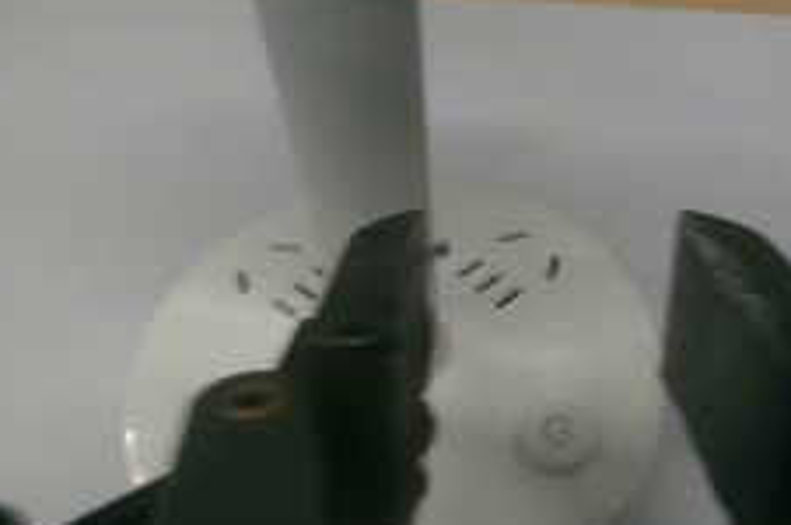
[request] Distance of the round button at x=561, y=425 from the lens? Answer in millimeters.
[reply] 151 millimeters
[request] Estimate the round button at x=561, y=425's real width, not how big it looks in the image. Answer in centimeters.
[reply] 1.6 centimeters
